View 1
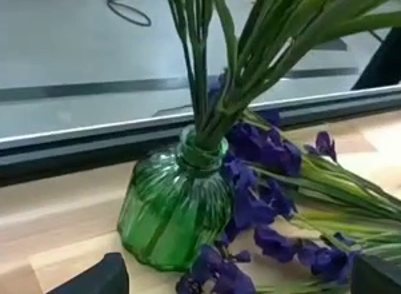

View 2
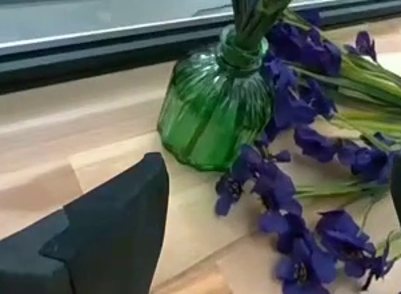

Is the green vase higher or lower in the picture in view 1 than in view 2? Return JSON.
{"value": "lower"}
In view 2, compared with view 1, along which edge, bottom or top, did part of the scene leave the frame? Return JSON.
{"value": "top"}
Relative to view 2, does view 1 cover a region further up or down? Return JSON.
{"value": "up"}
